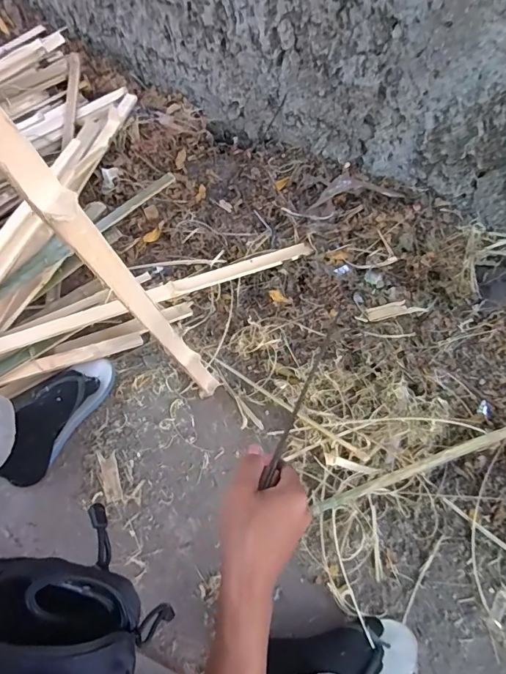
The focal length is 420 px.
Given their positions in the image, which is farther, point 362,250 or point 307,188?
point 307,188

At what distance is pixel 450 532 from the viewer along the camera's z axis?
742 mm

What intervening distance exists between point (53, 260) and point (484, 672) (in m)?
1.018

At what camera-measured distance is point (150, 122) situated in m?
1.005

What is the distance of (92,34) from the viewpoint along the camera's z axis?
1074mm

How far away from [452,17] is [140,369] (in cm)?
79.8

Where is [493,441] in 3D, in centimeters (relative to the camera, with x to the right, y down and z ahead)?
(42.1, 18.2, 73.8)

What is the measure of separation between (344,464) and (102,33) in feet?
3.826

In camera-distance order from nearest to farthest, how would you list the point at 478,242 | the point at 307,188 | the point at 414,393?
1. the point at 414,393
2. the point at 478,242
3. the point at 307,188

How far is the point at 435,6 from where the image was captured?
2.149 feet

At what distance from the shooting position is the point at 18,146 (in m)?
0.307

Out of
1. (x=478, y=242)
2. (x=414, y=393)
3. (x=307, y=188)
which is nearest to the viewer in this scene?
(x=414, y=393)

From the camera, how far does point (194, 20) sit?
893 mm

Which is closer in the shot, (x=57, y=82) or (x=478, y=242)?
(x=478, y=242)

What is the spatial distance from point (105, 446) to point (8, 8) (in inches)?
45.57

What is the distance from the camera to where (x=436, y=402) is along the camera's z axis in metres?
0.780

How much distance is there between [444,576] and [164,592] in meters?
0.468

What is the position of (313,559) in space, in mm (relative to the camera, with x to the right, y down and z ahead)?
(103, 378, 718)

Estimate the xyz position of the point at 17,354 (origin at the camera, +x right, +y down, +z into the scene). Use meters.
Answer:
(-0.434, 0.033, 0.781)

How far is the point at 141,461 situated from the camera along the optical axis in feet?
2.537

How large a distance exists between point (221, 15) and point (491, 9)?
19.66 inches

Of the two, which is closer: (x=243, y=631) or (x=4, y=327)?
(x=243, y=631)

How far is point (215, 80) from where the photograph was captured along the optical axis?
98.4 centimetres
